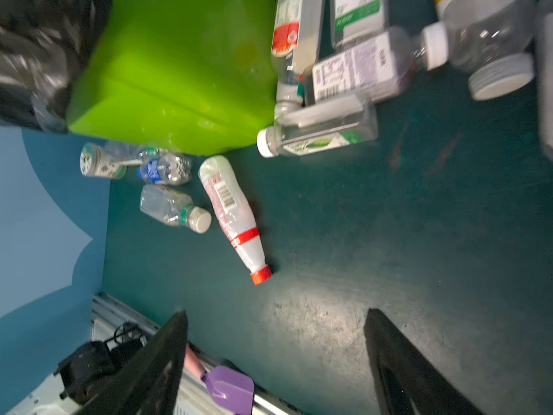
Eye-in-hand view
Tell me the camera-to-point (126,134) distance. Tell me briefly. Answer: Estimated at 31.5 centimeters.
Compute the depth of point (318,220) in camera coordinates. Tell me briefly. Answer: About 33.9 centimeters from the camera.
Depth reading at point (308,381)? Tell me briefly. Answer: 34.6 centimeters or so.
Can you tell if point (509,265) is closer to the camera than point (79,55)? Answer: no
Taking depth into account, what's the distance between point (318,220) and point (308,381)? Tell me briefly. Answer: Approximately 21.1 centimeters.
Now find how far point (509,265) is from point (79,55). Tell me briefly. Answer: 39.2 centimeters
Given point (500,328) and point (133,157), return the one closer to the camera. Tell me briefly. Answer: That's point (500,328).
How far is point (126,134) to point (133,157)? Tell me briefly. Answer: Roughly 24.8 centimeters in a straight line.
